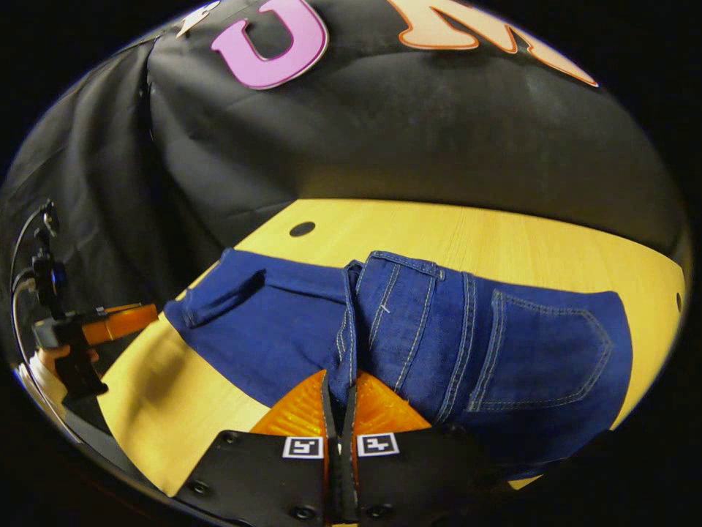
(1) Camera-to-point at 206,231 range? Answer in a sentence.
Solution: The distance from the camera to the point at 206,231 is 35.2 inches.
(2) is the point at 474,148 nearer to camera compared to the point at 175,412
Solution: No.
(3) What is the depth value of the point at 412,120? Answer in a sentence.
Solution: The range from the camera to the point at 412,120 is 13.3 inches.
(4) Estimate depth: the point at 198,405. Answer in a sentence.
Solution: The point at 198,405 has a depth from the camera of 8.5 inches.
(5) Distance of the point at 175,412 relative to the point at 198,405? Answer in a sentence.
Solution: The Euclidean distance from the point at 198,405 to the point at 175,412 measures 2.3 inches.
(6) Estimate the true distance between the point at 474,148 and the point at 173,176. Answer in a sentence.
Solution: The straight-line distance between the point at 474,148 and the point at 173,176 is 42.8 inches.
